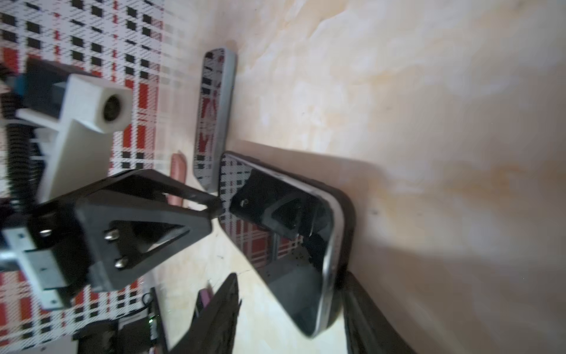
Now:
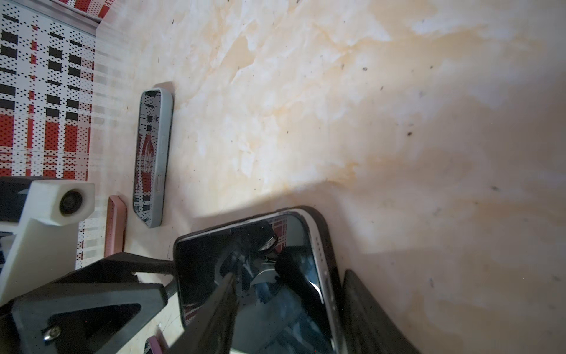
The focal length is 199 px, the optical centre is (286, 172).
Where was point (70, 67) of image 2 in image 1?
[143, 27]
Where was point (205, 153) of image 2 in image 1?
[269, 124]
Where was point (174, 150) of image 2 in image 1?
[234, 116]
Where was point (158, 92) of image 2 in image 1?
[222, 52]
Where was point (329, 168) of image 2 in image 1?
[455, 167]
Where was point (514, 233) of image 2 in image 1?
out of view
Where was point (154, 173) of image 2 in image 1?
[214, 136]
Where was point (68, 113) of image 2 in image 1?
[141, 72]
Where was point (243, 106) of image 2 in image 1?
[324, 70]
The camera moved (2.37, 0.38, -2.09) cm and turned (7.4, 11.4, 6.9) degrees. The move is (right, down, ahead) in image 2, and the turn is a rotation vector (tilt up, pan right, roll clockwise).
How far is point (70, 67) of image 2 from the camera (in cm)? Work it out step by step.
Match in image 1: (143, 27)
Lens distortion: small, but non-square pixels can throw off triangulation
Depth by eye ≈ 52.3 cm
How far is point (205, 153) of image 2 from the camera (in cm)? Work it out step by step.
Match in image 1: (269, 124)
Lens distortion: small
Without the rotation = (269, 124) rotated by (-7.4, -11.4, -6.9) degrees = (224, 154)
Disparity in x = 224 − 205 = 19 px
Pixels from centre = 224 − 286 = -62 px
Depth = (focal length × move right − pixels from centre × move ahead) ÷ disparity = (199 × 2.37 − (-62) × (-2.09)) ÷ 19 = (471.63 − 129.58) ÷ 19 = 342.05 ÷ 19 = 18.0 cm
